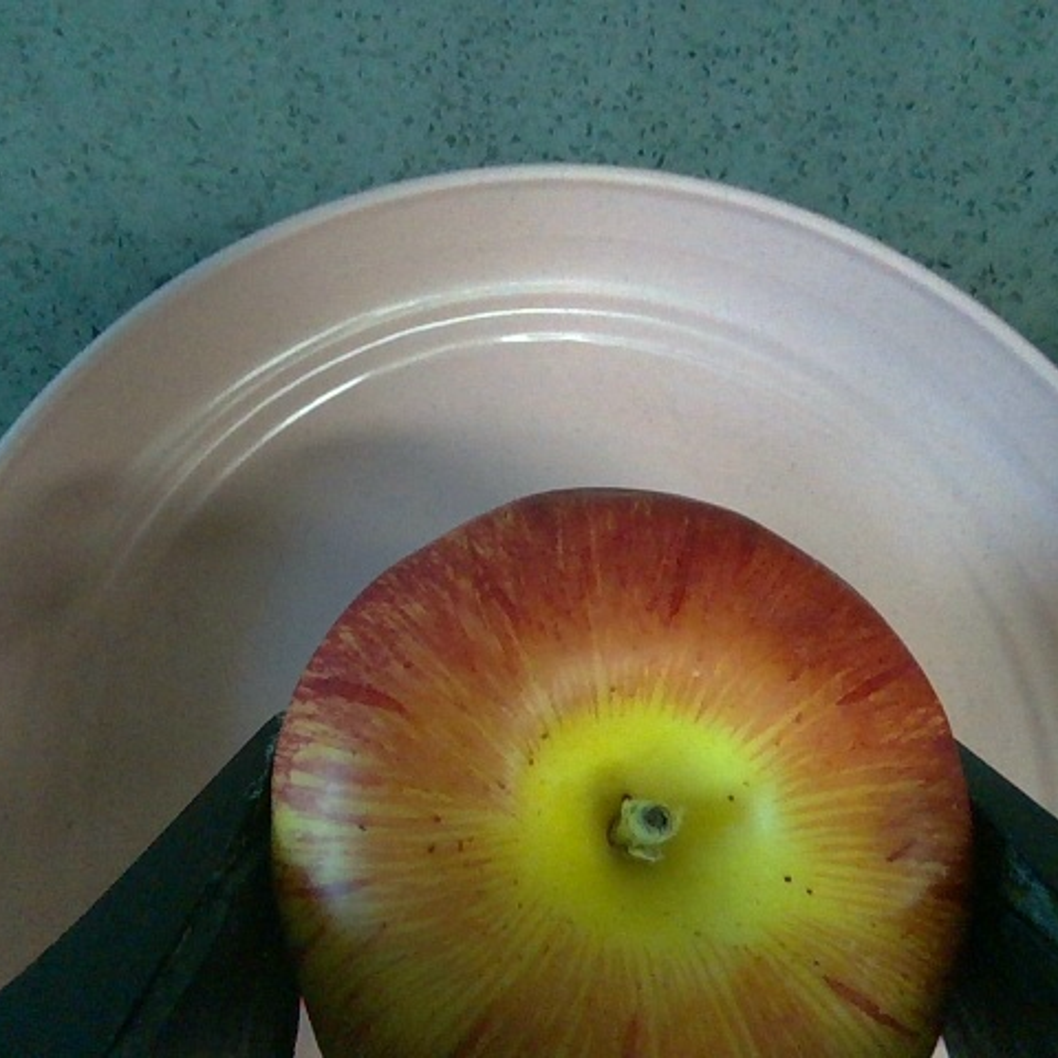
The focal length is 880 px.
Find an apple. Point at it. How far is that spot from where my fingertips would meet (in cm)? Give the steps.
Where the fingertips would meet: pixel (578, 727), depth ~ 10.2 cm
Apple: pixel (618, 781), depth ~ 7.4 cm
Forward = object depth - fingertip depth = 7.4 - 10.2 = -2.8 cm
Right of the fingertips ~ 0.1 cm
Down from the fingertips ~ -0.1 cm
Straight-line distance = sqrt(forward**2 + right**2 + down**2) = sqrt((-2.8)**2 + 0.1**2 + (-0.1)**2) = 2.8 cm
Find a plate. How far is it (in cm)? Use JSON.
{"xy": [175, 574], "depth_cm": 14.7}
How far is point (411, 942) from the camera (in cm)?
6.9
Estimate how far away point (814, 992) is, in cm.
6.8
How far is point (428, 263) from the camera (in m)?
0.155
